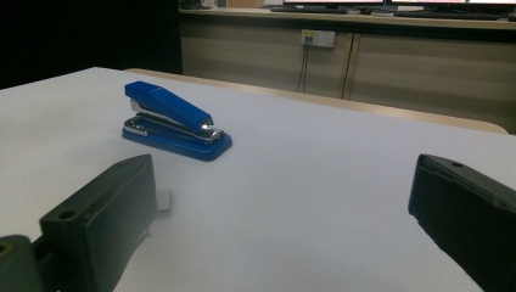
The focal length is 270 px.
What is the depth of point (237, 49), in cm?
156.1
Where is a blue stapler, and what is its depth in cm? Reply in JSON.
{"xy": [170, 125], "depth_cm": 29.6}
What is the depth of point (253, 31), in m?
1.486
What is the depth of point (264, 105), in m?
0.414
